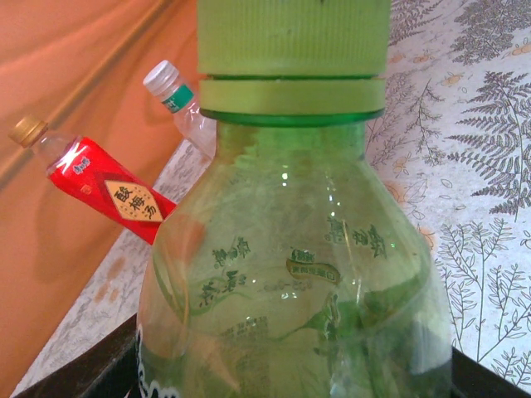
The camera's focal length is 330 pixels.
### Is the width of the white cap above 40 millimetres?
no

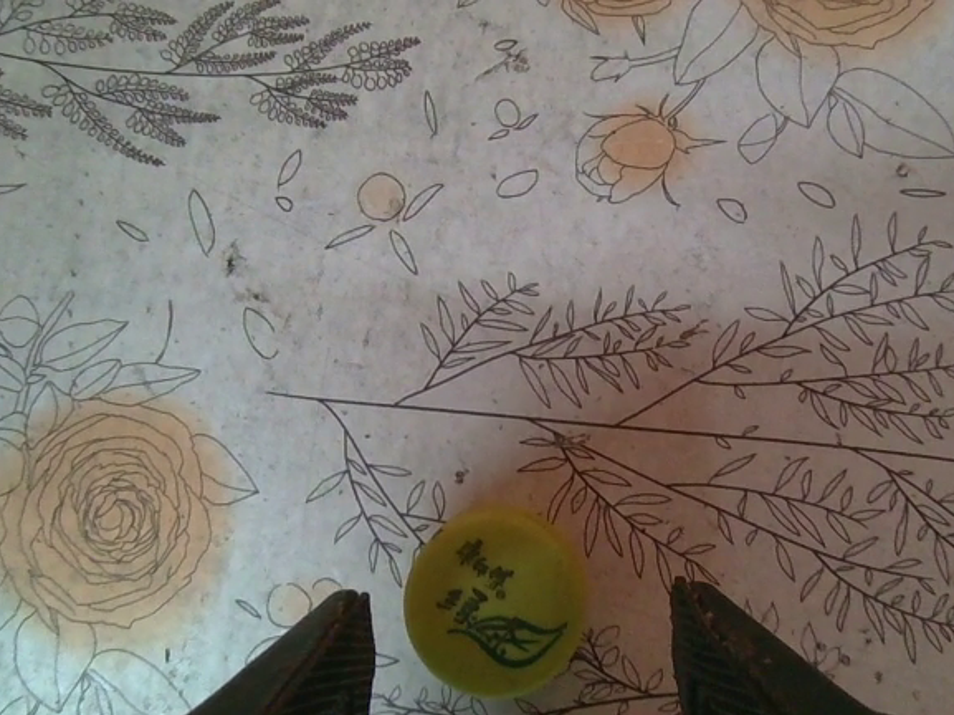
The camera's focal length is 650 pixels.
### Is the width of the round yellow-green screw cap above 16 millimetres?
yes

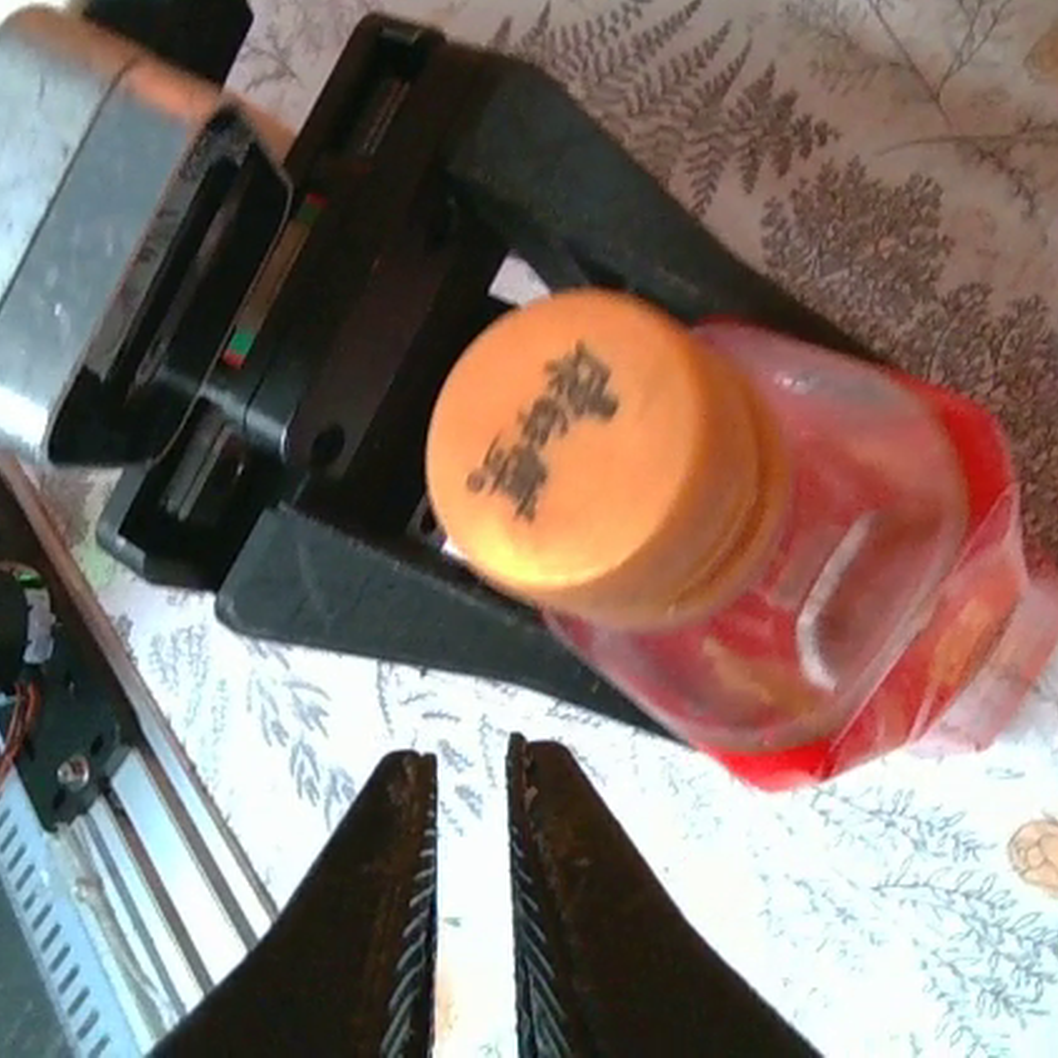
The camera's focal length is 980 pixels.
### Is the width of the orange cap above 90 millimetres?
no

